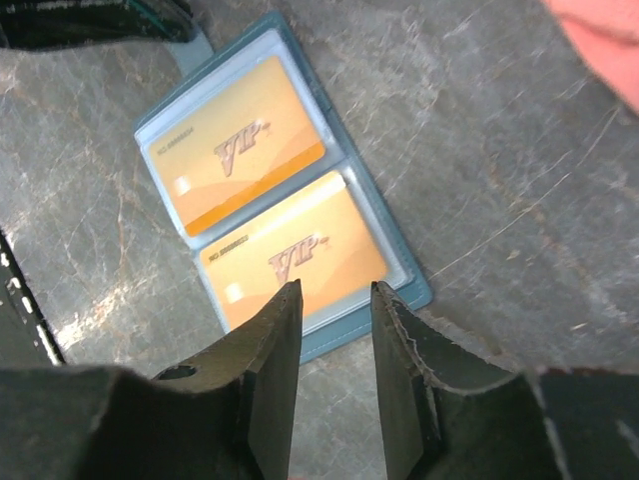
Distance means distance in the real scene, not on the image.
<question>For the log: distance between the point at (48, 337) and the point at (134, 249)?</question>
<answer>I'd say 9.0 cm.</answer>
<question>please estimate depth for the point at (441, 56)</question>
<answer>Close to 18.9 cm.</answer>
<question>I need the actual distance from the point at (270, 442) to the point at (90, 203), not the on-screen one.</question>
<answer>They're about 23.3 cm apart.</answer>
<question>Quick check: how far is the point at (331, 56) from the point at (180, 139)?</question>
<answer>roughly 8.7 cm</answer>
